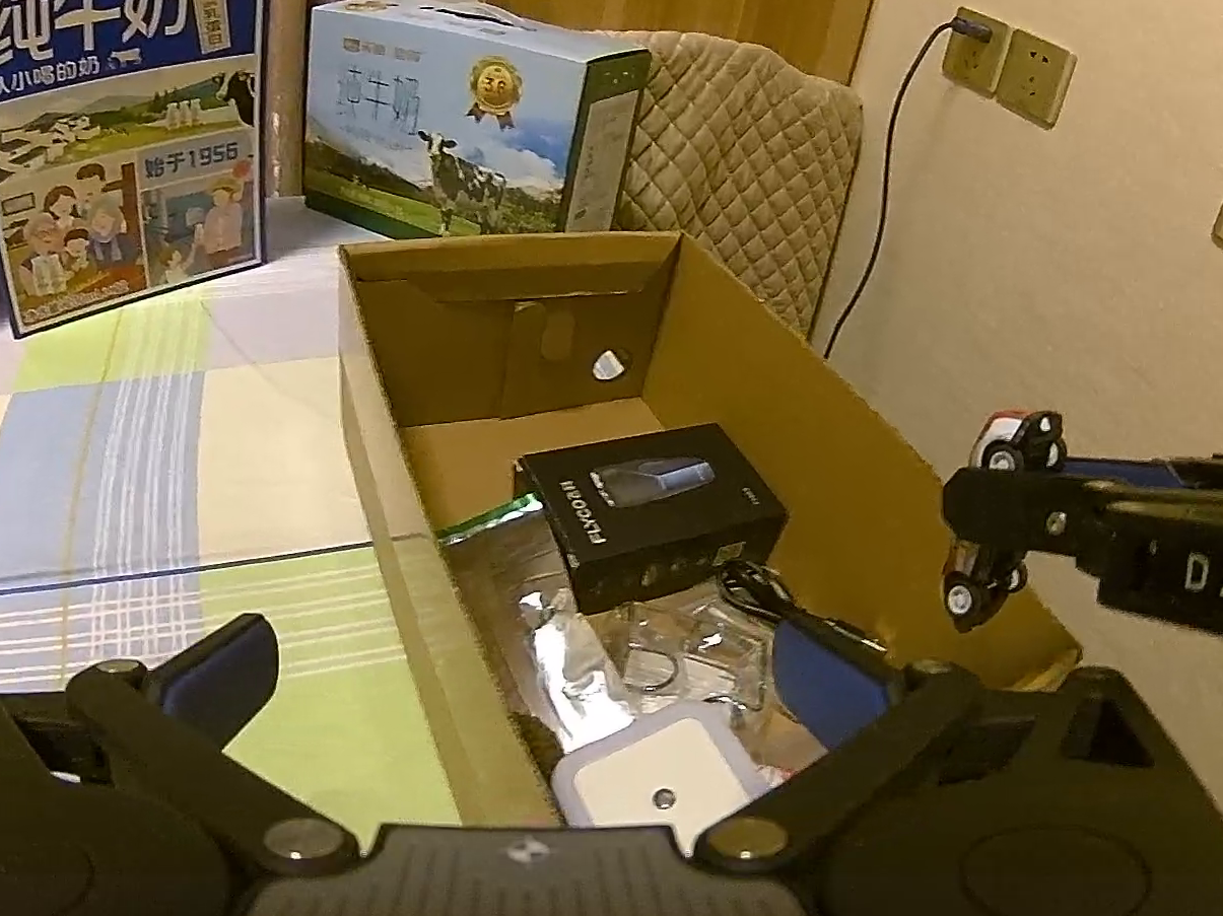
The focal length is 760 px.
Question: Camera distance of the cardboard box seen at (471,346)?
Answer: Roughly 45.1 centimeters.

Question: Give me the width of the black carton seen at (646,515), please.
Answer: Roughly 9.0 centimeters.

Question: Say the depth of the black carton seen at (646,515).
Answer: Roughly 37.8 centimeters.

